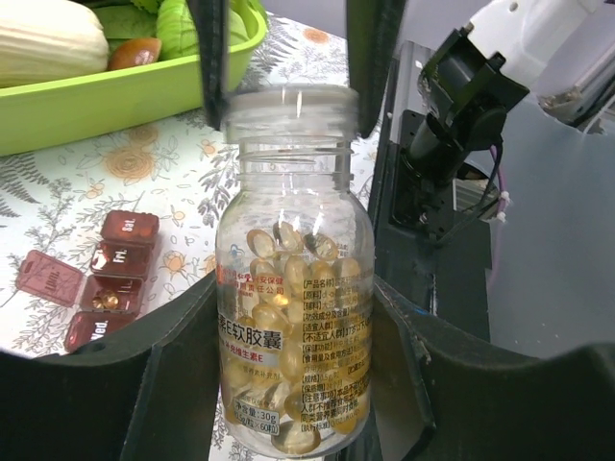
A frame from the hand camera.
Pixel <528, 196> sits 0.47 meters from the camera.
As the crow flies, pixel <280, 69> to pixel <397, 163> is 0.20 meters.
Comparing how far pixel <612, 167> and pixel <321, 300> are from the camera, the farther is pixel <612, 167>.
